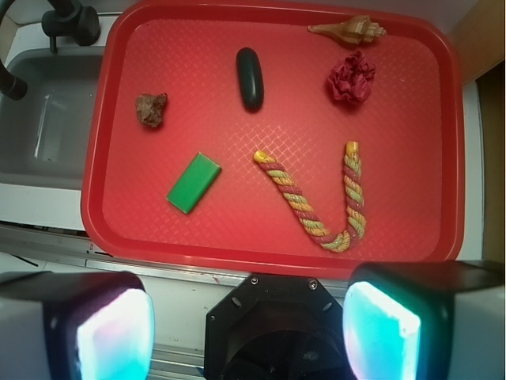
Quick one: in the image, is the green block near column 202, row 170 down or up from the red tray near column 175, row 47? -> down
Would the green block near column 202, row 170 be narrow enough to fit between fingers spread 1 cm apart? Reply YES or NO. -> NO
